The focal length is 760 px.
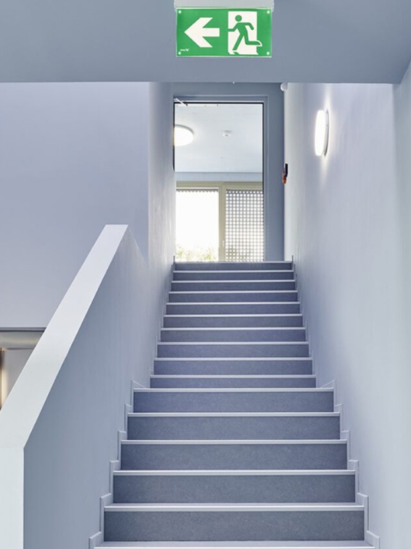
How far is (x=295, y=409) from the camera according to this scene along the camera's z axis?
4604 millimetres

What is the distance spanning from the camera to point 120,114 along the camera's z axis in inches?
244

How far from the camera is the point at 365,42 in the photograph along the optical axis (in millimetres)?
2837

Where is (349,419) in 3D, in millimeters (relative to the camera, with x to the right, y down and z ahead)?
(774, 773, 4016)

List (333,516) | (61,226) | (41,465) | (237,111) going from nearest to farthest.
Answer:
1. (41,465)
2. (333,516)
3. (61,226)
4. (237,111)

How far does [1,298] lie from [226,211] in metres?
6.26

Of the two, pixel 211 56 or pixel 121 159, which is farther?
pixel 121 159

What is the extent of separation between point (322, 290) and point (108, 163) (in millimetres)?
2035

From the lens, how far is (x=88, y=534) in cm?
321

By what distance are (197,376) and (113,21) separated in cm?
290

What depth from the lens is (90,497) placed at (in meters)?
3.29

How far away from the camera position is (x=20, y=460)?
2.24 m

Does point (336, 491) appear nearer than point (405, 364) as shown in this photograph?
No

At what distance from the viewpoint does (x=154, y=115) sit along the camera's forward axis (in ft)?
21.6

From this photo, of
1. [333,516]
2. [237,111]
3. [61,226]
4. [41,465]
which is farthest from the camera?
[237,111]

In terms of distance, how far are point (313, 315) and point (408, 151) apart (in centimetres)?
269

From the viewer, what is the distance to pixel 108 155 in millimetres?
6116

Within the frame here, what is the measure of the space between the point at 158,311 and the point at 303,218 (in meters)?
1.48

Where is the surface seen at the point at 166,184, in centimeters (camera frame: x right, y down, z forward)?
(-36, -80, 744)

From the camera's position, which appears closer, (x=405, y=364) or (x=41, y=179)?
(x=405, y=364)

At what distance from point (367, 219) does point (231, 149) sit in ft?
24.5

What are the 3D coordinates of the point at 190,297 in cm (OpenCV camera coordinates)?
(-13, 21, 663)

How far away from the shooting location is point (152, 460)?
4064mm
